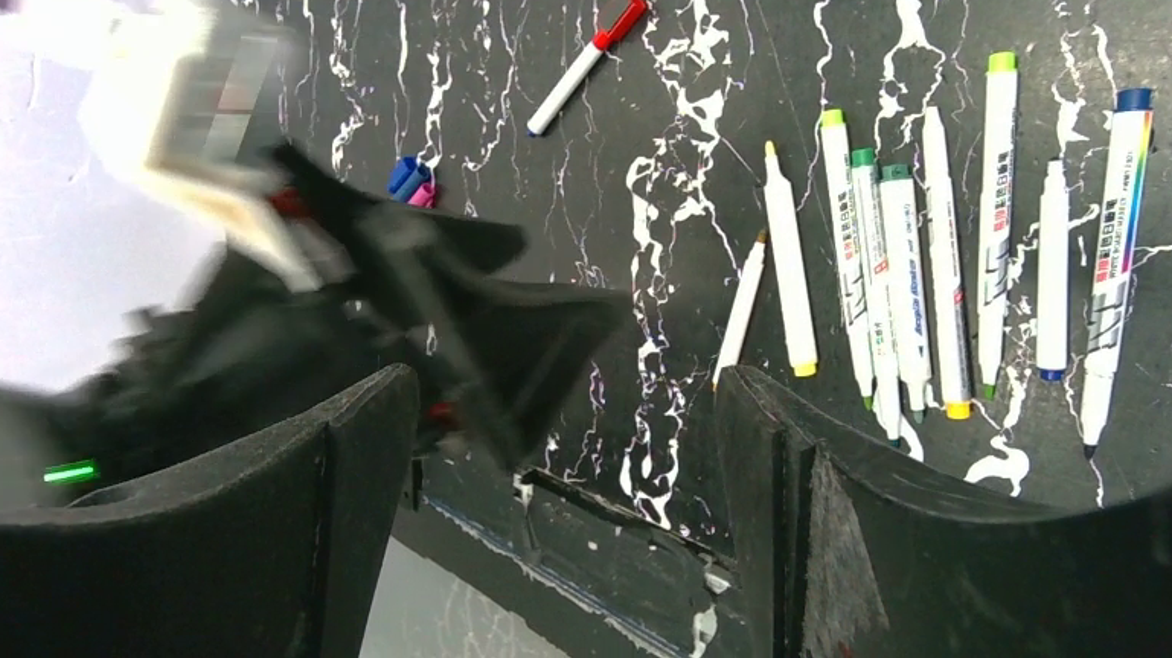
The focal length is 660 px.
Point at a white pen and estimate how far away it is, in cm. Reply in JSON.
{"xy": [1002, 66], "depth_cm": 24.7}
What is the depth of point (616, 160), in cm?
37.6
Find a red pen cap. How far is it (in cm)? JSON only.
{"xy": [625, 8], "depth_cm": 35.2}
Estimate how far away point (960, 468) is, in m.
0.28
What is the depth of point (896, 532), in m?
0.07
